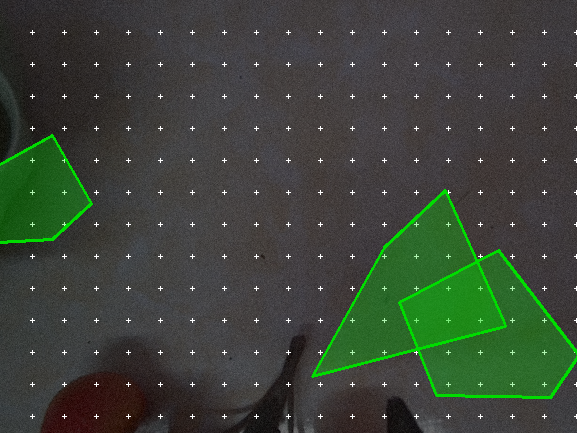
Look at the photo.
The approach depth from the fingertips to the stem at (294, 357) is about 5.1 cm.
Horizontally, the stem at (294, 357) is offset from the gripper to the left.
